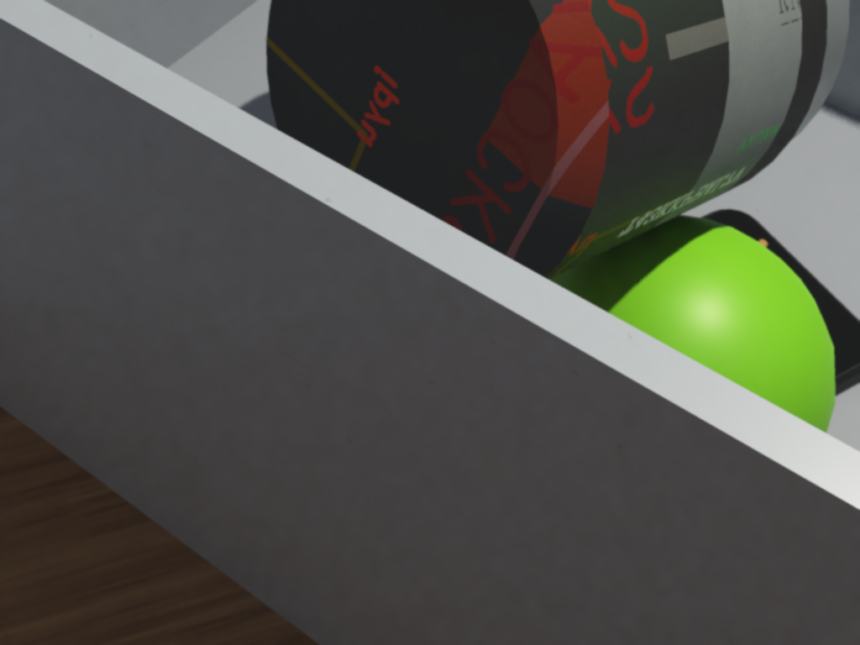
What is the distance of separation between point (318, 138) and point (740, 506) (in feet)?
0.409

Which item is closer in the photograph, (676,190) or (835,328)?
(676,190)

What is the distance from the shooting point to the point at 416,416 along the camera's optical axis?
19.5 centimetres

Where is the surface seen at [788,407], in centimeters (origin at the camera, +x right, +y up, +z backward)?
(7.6, -1.8, -26.6)

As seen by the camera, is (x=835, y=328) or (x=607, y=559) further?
(x=835, y=328)

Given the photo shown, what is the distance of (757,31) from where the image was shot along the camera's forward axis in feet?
0.784

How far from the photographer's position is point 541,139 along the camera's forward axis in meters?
0.210

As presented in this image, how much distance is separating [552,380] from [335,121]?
9.7 cm

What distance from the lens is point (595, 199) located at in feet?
0.701

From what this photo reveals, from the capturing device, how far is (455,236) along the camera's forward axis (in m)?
0.166

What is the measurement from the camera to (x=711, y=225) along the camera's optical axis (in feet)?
0.933

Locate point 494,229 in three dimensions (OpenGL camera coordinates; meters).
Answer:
(0.011, 0.017, -0.223)

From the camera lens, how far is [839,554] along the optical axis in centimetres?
14.9

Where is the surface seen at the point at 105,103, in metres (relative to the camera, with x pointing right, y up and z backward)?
(-0.050, 0.034, -0.191)

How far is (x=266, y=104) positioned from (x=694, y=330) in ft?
0.701

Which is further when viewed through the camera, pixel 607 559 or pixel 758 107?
pixel 758 107

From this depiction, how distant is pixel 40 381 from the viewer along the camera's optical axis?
1.028 feet

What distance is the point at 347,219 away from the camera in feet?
0.555

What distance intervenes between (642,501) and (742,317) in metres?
0.105

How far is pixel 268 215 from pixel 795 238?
24.8cm

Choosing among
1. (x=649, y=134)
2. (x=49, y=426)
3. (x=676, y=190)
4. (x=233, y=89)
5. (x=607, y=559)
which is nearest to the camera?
(x=607, y=559)

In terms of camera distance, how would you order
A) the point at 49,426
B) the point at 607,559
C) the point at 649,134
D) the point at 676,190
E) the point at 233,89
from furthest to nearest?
the point at 233,89, the point at 49,426, the point at 676,190, the point at 649,134, the point at 607,559
